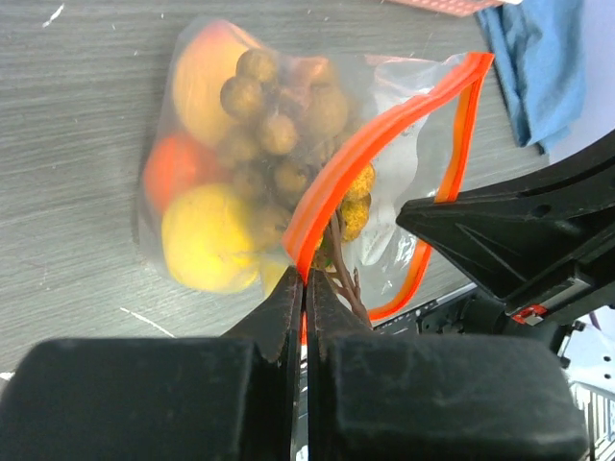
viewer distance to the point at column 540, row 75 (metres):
0.557
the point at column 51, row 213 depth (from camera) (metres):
0.309
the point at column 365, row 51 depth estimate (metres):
0.440
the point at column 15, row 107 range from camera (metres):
0.290
